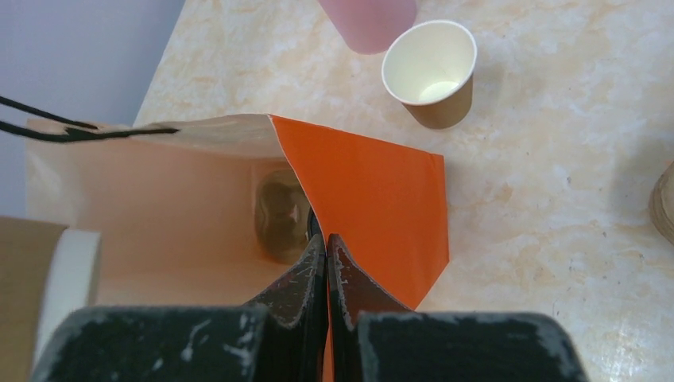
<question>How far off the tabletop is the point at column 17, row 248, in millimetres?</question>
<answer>~314 millimetres</answer>
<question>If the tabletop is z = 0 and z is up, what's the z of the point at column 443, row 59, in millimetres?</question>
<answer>~47 millimetres</answer>
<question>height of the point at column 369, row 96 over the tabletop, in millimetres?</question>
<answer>~0 millimetres</answer>
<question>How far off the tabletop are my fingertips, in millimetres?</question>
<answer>~240 millimetres</answer>
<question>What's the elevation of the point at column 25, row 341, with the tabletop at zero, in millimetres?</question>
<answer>~310 millimetres</answer>
